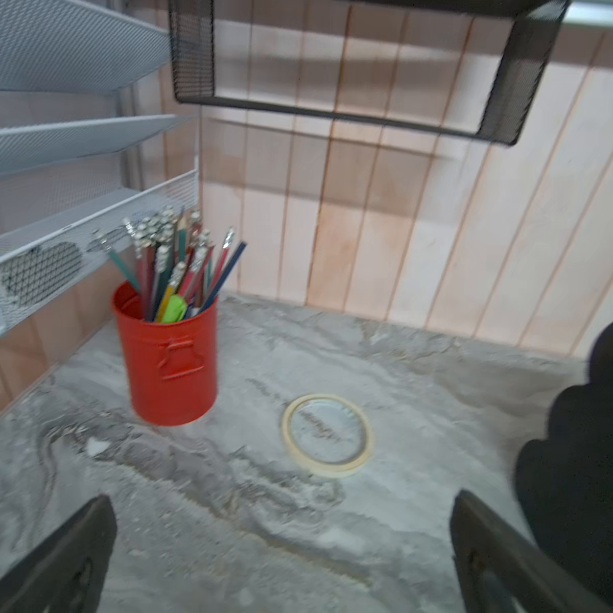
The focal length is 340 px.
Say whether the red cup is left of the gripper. yes
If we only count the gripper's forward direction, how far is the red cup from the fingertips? 18.4 cm
